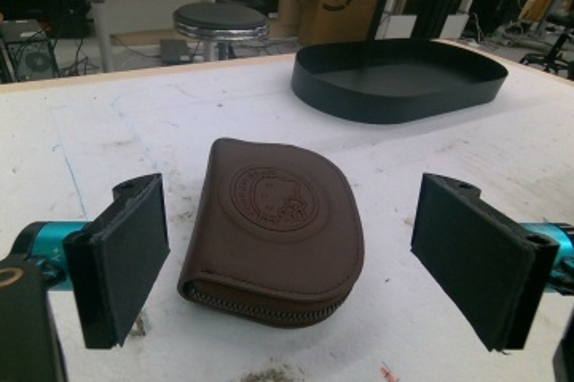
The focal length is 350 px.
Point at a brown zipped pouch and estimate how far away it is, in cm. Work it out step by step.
Position in the image: (278, 231)
Edges: (197, 215), (362, 255)
Size in the image = √((362 - 197)² + (255 - 215)²) = 170 px
True size ≈ 8.2 cm
Depth = focal length × true size / size in the image = 350 × 8.2 / 170 = 16.9 cm
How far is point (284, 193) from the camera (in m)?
0.188
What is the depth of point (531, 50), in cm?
321.4
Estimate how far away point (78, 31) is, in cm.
220.1
